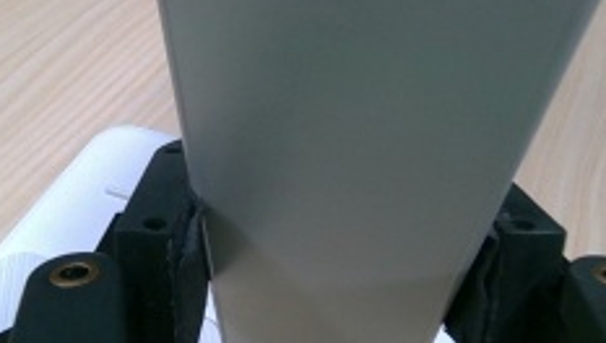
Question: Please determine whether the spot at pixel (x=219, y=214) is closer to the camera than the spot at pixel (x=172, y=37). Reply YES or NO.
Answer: NO

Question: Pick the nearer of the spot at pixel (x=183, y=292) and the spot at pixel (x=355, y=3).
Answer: the spot at pixel (x=355, y=3)

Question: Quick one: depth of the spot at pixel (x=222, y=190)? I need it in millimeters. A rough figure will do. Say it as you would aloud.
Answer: eighty millimetres

